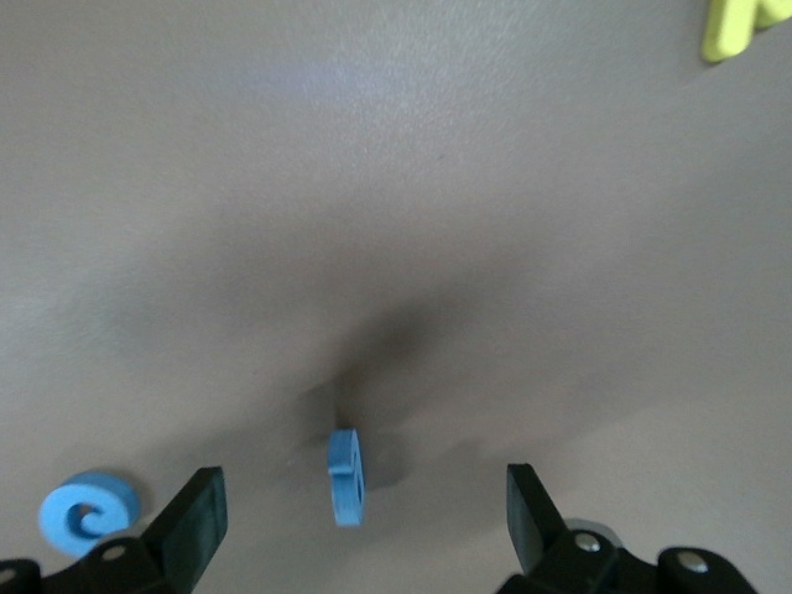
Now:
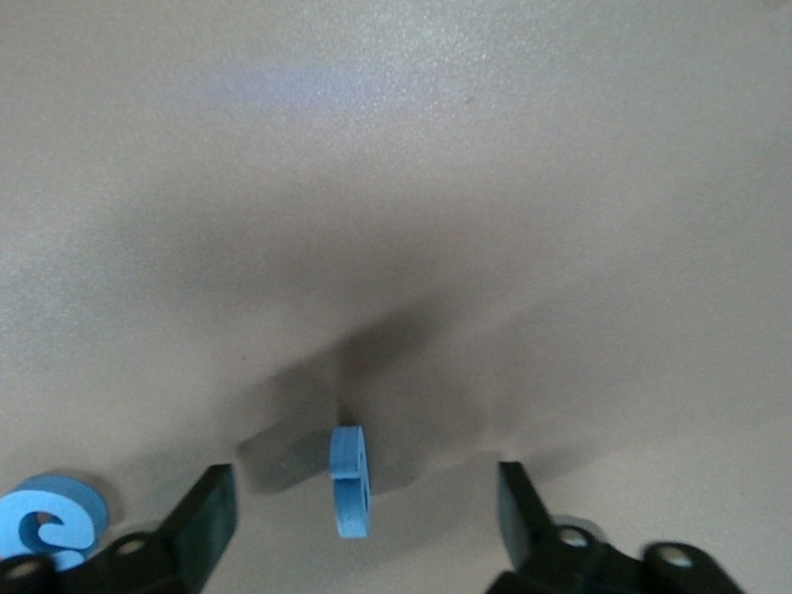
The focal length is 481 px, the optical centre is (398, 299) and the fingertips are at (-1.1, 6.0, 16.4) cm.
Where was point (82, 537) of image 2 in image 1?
[118, 526]
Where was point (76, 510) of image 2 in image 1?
[113, 503]
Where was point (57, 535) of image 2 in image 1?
[96, 524]
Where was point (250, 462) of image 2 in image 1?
[261, 462]
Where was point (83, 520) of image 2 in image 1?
[119, 511]
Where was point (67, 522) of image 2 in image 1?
[105, 513]
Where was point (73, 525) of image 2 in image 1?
[111, 516]
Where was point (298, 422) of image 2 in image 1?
[304, 425]
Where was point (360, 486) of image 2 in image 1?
[354, 480]
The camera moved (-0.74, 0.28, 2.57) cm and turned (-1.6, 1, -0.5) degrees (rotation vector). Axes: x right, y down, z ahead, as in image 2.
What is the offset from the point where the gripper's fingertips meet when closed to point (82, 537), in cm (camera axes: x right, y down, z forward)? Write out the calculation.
Match in image 1: (118, 526)
Lens distortion: small
Without the rotation = (118, 526) rotated by (1.6, -1, 0.5) degrees = (108, 510)
Parallax in y = 510 − 537 = -27 px
Pixels from centre = 510 − 299 = 211 px
Depth = (focal length × move down − pixels from centre × move ahead) / parallax = (481 × 0.28 − 211 × 2.57) / (-27) = (134.68 − 542.27) / (-27) = -407.59 / (-27) = 15.1 cm
Right of the camera ≈ -10.1 cm
Down from the camera ≈ 7.6 cm
Offset = (right, down, depth) − fingertips = (-10.1, 7.6, 15.1) − (-1.1, 6.0, 16.4) = (-9.0, 1.6, -1.3) cm
Between the fingers? no
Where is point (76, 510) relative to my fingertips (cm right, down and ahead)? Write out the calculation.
Match in image 1: (113, 503)
Lens distortion: small
Without the rotation = (113, 503) rotated by (1.6, -1, 0.5) degrees = (103, 487)
Parallax in x = 103 − 76 = 27 px
Pixels from centre = 103 − 398 = -295 px
Depth = (focal length × move right − pixels from centre × move ahead) / parallax = (481 × (-0.74) − (-295) × 2.57) / 27 = (-355.94 − (-758.15)) / 27 = 402.21 / 27 = 14.9 cm
Right of the camera = (x − centre x) × depth / focal length = (76 − 398) × 14.9 / 481 = -10.0 cm
Down from the camera = (y − centre y) × depth / focal length = (510 − 299) × 14.9 / 481 = 6.5 cm
Offset = (right, down, depth) − fingertips = (-10.0, 6.5, 14.9) − (-1.1, 6.0, 16.4) = (-8.9, 0.5, -1.5) cm
Between the fingers? no
